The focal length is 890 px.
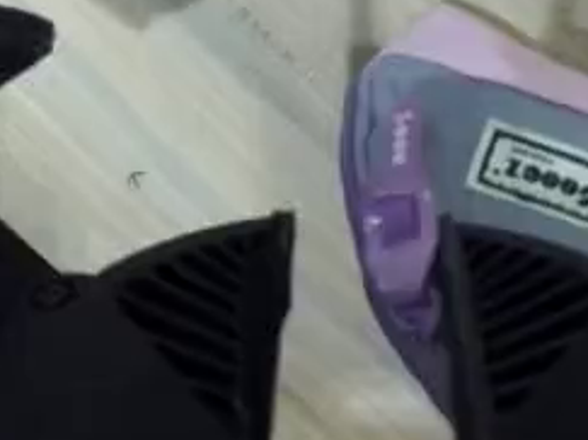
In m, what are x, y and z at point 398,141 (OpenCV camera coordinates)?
(0.028, -0.021, 0.232)

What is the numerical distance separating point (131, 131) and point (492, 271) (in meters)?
0.21

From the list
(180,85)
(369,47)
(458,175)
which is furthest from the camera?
(180,85)

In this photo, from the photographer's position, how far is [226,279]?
16.1 cm

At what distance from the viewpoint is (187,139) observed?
32.7 cm

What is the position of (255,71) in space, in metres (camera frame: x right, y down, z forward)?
(-0.013, -0.051, 0.304)

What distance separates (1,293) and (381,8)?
0.21 meters

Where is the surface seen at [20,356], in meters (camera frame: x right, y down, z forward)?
(-0.041, 0.021, 0.139)

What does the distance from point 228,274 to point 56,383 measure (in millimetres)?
39

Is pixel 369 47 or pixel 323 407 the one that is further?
pixel 323 407

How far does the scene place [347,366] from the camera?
349 mm

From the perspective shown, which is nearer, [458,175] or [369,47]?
[458,175]

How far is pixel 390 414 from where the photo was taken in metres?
0.35

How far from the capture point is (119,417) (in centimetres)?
12.7

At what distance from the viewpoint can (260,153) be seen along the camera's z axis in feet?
1.04

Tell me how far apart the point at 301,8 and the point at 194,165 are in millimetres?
77

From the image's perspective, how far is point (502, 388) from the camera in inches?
5.20

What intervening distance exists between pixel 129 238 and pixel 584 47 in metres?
0.19

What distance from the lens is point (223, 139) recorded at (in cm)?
32.1

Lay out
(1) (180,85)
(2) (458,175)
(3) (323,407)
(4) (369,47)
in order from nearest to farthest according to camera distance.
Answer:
1. (2) (458,175)
2. (4) (369,47)
3. (1) (180,85)
4. (3) (323,407)

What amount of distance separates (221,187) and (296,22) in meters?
0.07

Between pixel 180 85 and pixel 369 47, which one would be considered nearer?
pixel 369 47

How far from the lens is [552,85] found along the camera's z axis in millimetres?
243
